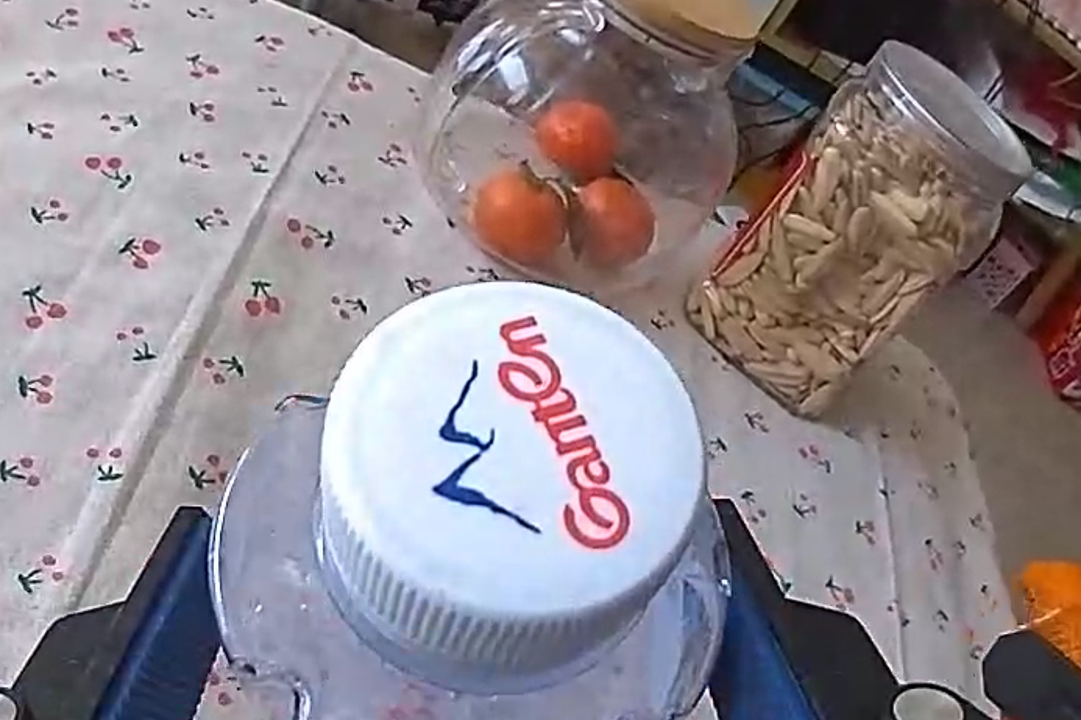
Q1. The white ribbed cap at <513, 493> less wide than 2 centimetres? Answer yes or no.
A1. No

Q2. So how far away from us is the white ribbed cap at <513, 493> in this picture? Roughly is fine. Say it as you would aloud.
A2. Eight centimetres

